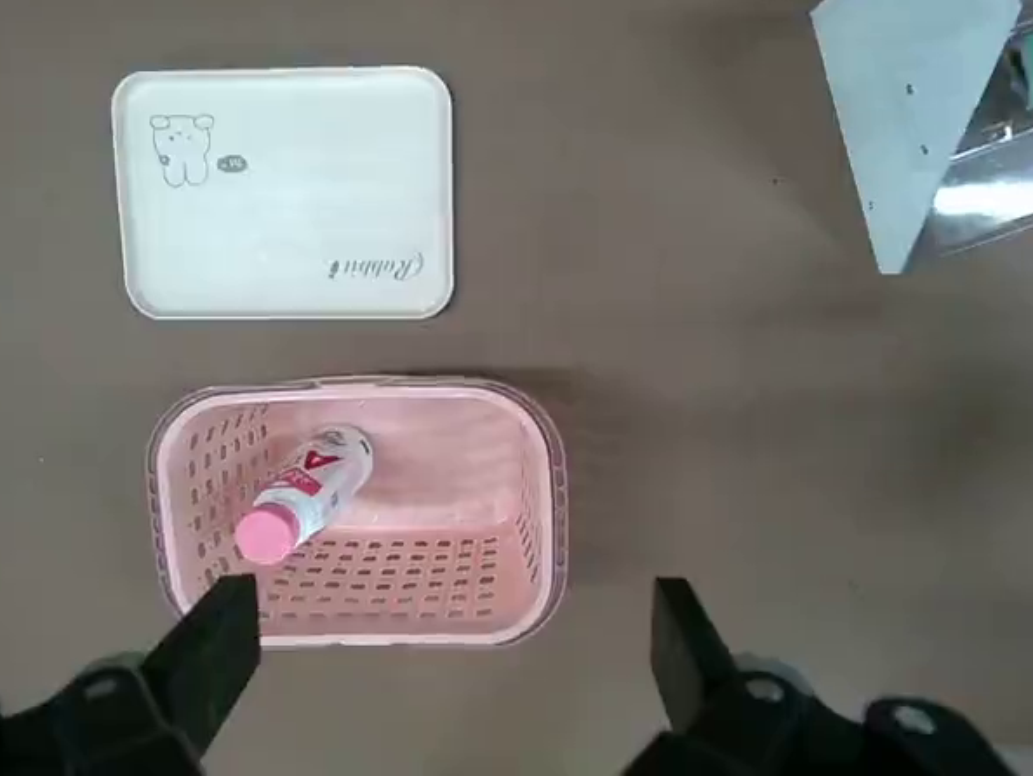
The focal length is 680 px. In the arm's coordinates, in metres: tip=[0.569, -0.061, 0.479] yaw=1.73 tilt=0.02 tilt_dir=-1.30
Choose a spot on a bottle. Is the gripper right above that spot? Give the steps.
Bottle: pixel (327, 467)
Going straight down, the gripper lands at: (507, 355)
Error right in the picture ≈ -0.142 m
Error up in the picture ≈ -0.077 m
Picture right, in the arm's axes = (cos(yaw), sin(yaw)) = (cos(1.73), sin(1.73)) = (-0.159, 0.987)
Picture up, in the arm's axes = (-sin(yaw), cos(yaw)) = (-0.987, -0.159)
Move = error right · picture right + error up · picture up = -0.142 · (-0.159, 0.987) + (-0.077) · (-0.987, -0.159) = (0.099, -0.128) m
Goal = tip + move = (0.569, -0.061) + (0.099, -0.128) = (0.668, -0.189) m
Distance to move = √(0.099² + (-0.128)²) = 0.162 m
Lined up (within 0.02 m)? 0.162 ≥ 0.02, so no
